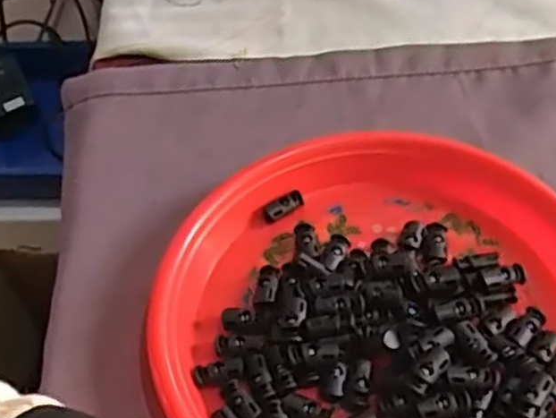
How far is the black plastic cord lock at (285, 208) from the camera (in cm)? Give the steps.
Opposite edges: (262, 218), (302, 196)
Actual size ≈ 2.9 cm
Size in the image = sqrt((302 - 262)^2 + (218 - 196)^2) = 46 px
Focal length ≈ 710 px
Distance = focal length * actual size / size in the image = 710 * 2.9 / 46 = 44.8 cm
